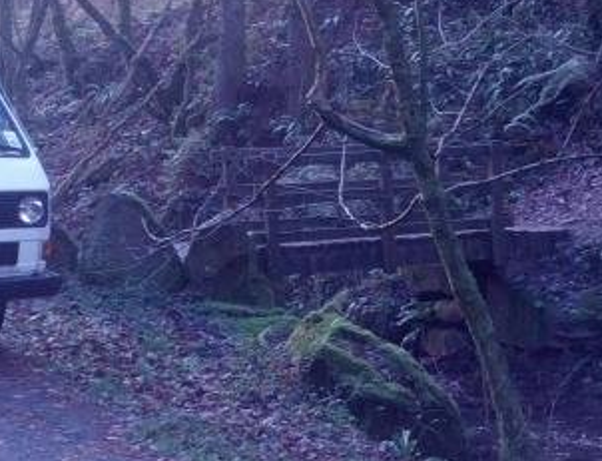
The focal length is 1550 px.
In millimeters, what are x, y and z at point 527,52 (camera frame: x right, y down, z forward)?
(3107, -2445, 21486)

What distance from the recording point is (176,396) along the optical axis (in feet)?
36.9

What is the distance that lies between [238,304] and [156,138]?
810 cm

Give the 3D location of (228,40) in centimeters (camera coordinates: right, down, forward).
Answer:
(-103, -268, 2182)

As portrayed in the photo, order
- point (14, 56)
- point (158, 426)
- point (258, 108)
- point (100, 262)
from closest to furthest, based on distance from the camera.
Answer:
point (158, 426), point (100, 262), point (14, 56), point (258, 108)

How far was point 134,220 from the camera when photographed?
15472 mm

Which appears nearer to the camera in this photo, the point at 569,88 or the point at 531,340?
the point at 531,340

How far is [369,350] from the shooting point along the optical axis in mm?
12157

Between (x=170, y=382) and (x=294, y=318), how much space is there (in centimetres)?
319

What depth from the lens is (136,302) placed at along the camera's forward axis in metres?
14.7

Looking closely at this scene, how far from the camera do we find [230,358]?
41.7 ft

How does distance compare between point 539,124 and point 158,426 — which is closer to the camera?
point 158,426

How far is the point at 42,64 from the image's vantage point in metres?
27.7

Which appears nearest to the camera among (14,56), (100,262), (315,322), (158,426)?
(158,426)

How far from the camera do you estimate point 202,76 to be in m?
24.2

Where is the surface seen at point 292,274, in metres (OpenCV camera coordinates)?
(-0.09, 0.43, 15.19)

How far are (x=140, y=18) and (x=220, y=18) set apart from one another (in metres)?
5.26

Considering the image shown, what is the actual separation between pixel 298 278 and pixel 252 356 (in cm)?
486

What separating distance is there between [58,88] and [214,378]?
15.4 metres

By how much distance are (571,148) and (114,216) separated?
292 inches

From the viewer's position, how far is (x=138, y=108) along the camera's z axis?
19.2 metres

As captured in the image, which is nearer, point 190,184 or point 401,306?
point 401,306

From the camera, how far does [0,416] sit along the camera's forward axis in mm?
9919
